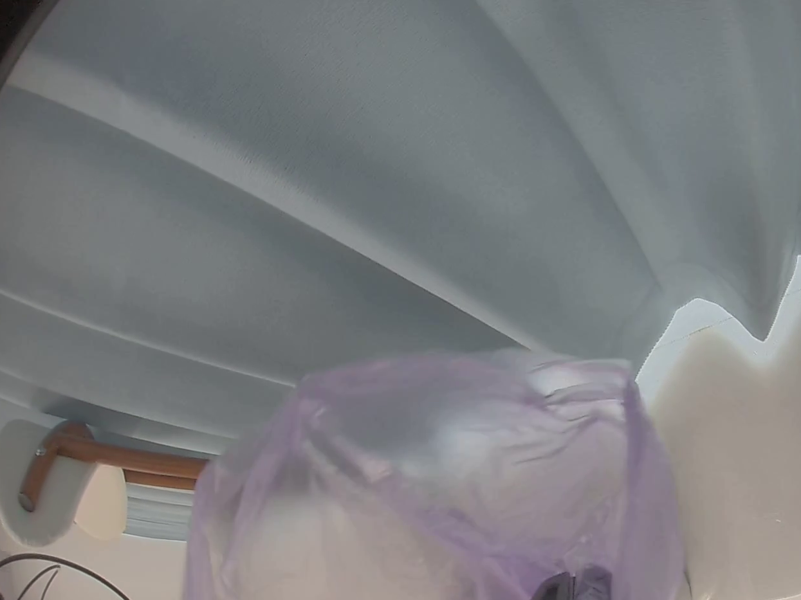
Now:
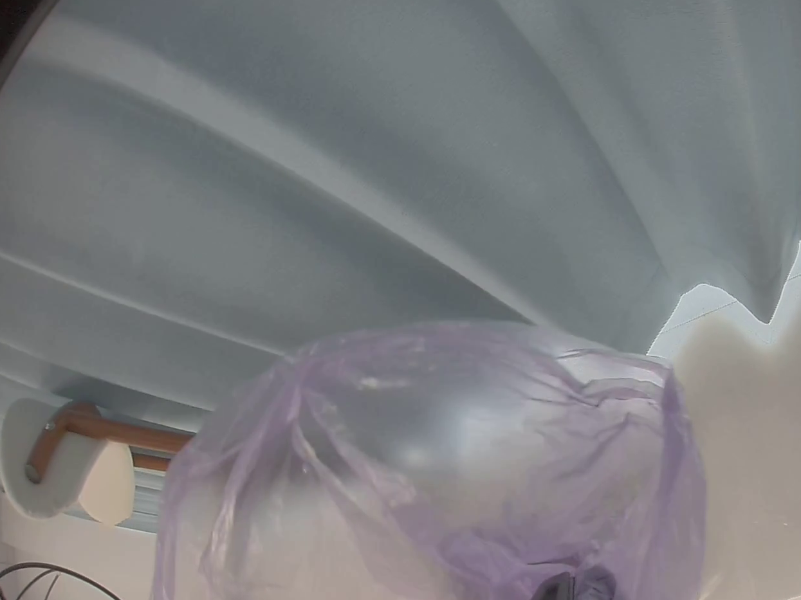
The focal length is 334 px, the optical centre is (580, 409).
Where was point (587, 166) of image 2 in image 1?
[581, 186]
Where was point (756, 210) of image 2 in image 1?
[757, 234]
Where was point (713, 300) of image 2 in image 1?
[708, 316]
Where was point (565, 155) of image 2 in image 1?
[558, 175]
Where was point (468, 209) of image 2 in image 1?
[454, 237]
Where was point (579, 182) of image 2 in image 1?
[572, 203]
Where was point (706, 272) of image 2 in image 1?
[701, 287]
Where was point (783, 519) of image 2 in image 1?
[777, 539]
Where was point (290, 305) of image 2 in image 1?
[275, 330]
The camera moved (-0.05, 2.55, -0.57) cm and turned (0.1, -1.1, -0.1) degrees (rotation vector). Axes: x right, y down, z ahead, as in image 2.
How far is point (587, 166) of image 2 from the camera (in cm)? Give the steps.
Match in image 1: (581, 186)
Lens distortion: too large to triangulate
Depth by eye ≈ 24.3 cm
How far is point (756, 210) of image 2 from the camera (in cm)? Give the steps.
Match in image 1: (757, 234)
Lens distortion: too large to triangulate
Depth by eye ≈ 22.5 cm
